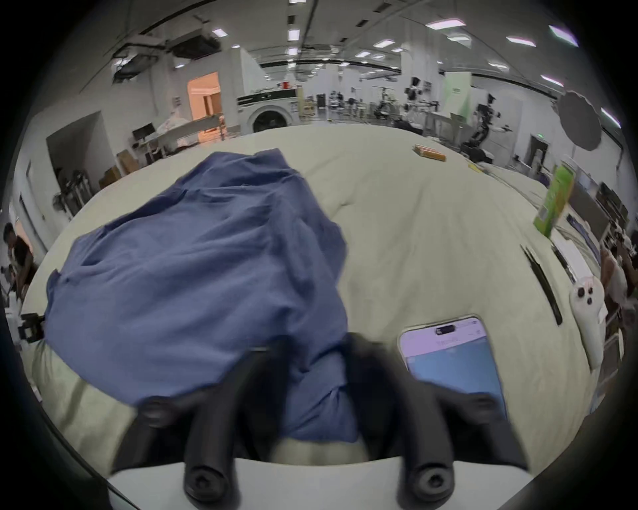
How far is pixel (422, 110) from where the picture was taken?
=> 3.228 m.
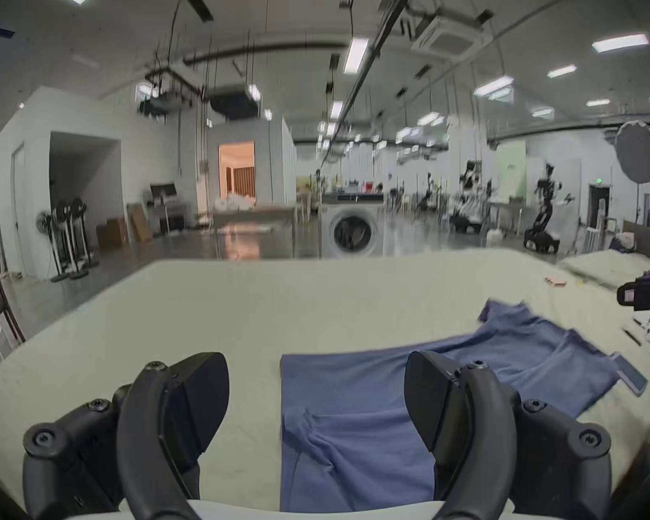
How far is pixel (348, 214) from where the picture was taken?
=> 2.122 m.
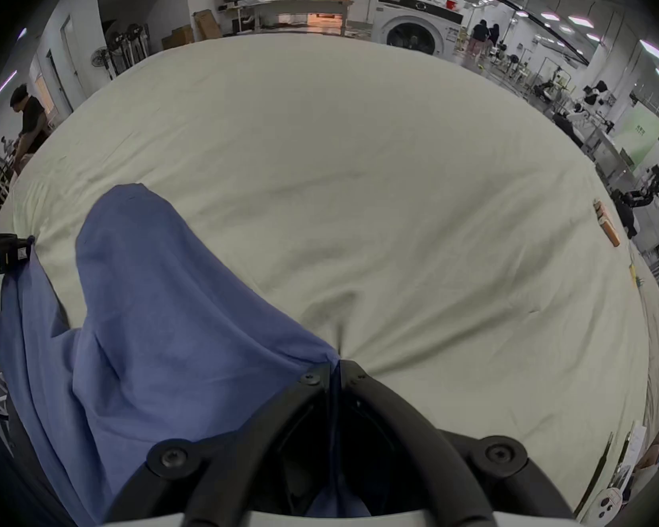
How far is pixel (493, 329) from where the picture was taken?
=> 0.123 m.
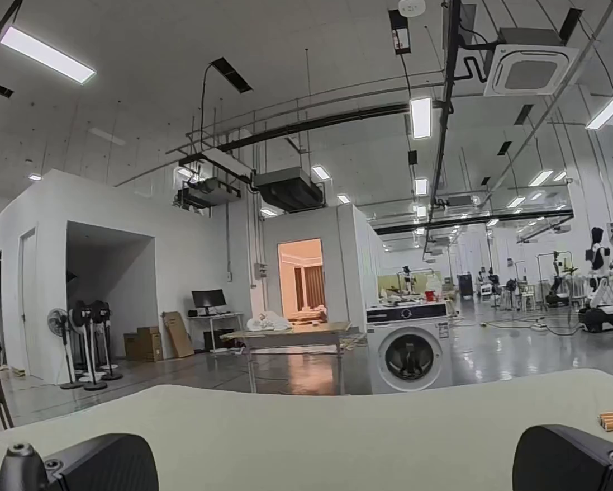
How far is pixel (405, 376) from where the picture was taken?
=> 2.146 m.
